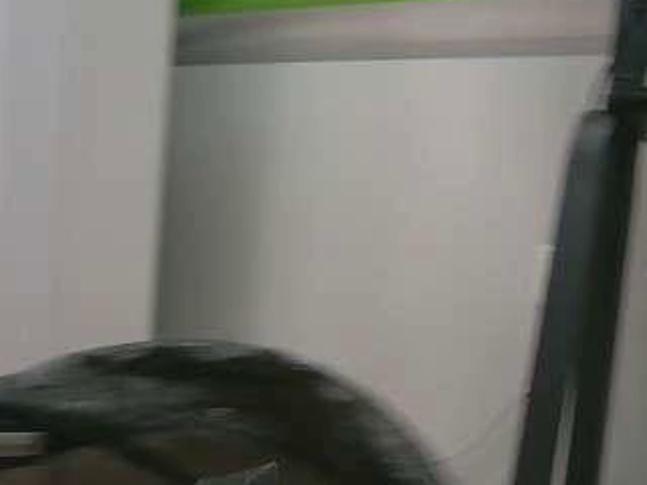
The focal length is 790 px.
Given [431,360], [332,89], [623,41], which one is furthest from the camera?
[332,89]

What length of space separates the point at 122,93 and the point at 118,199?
0.135m

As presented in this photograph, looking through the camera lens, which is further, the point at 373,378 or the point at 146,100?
the point at 373,378

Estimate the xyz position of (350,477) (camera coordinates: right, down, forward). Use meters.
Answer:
(0.011, 0.096, 0.317)

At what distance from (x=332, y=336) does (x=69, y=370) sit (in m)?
0.948

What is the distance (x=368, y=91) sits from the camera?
48.83 inches

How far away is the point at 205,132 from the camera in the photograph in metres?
1.443

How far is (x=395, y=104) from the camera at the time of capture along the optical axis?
1.211 m

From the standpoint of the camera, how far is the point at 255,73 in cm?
137.7

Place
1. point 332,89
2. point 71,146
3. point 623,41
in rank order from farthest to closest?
point 332,89 > point 71,146 > point 623,41

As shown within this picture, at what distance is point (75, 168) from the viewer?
1029mm

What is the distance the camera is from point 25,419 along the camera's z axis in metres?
0.331

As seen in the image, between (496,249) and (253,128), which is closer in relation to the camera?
(496,249)

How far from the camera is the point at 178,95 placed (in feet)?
4.822

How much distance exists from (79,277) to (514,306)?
57.5 cm

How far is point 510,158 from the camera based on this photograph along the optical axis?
3.592 ft

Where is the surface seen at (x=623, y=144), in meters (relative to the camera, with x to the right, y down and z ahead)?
(0.330, -0.109, 0.846)

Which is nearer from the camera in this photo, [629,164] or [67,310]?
[629,164]

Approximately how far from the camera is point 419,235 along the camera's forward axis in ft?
3.878

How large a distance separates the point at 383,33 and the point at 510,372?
0.547 metres

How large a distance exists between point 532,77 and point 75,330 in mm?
690

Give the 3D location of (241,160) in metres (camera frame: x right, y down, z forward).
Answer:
(-0.135, -0.138, 1.395)

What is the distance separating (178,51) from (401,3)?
0.463 m
